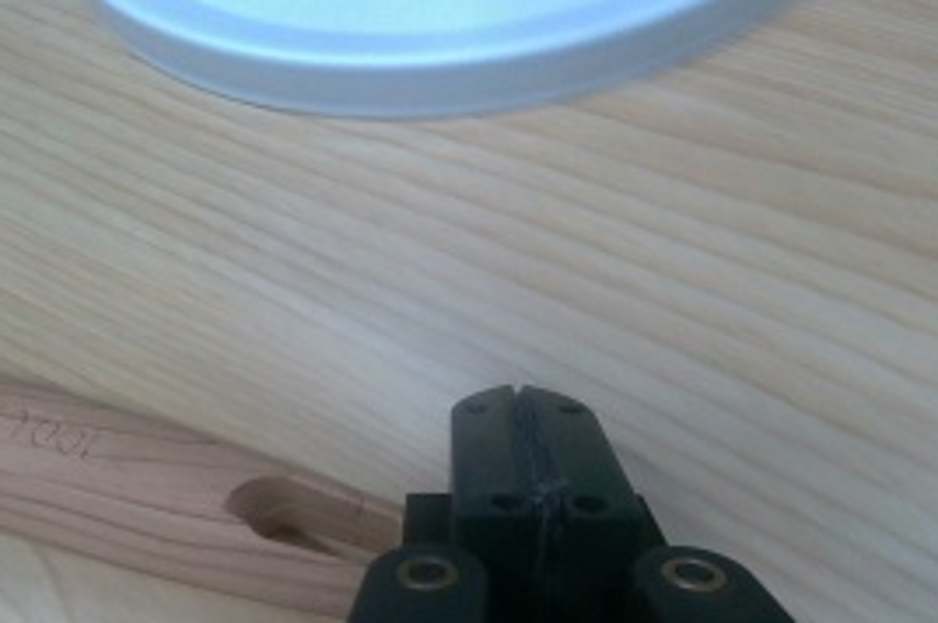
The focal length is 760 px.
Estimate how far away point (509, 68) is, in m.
0.144
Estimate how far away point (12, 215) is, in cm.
15.2
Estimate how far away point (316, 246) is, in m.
0.140
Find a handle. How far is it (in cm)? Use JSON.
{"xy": [89, 477], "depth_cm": 11.3}
